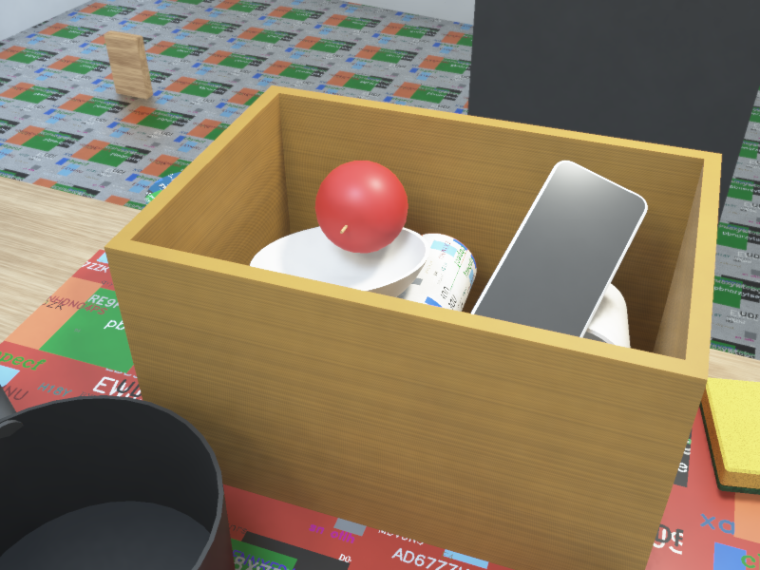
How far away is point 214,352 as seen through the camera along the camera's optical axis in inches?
22.88

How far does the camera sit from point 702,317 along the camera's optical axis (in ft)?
1.626

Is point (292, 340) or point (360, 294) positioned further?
point (292, 340)

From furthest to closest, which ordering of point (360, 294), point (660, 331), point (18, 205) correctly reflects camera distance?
point (18, 205)
point (660, 331)
point (360, 294)

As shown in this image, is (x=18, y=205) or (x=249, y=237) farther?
(x=18, y=205)

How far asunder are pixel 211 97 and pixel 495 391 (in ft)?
9.986

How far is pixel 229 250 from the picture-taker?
2.314 ft

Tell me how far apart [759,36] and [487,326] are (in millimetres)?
1302

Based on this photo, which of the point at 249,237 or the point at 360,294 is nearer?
the point at 360,294

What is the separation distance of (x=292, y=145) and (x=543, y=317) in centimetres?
30.2

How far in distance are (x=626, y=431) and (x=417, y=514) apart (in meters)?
0.184

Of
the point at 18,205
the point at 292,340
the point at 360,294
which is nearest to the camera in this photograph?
the point at 360,294

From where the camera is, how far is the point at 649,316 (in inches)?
29.29

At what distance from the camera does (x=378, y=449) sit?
584 mm

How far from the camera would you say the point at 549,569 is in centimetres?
59.9

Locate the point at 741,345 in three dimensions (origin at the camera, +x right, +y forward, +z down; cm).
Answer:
(94.1, 219.3, 15.7)

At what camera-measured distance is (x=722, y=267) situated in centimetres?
245.8

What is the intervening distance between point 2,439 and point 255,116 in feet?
1.035

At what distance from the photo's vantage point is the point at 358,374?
54.5cm

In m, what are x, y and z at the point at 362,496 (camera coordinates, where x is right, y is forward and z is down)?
(-0.013, 0.622, 0.156)

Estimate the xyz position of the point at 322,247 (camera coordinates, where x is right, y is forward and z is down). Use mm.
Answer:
(-49, 724, -32)

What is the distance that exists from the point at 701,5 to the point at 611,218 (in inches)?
43.74

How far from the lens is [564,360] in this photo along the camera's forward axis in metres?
0.480
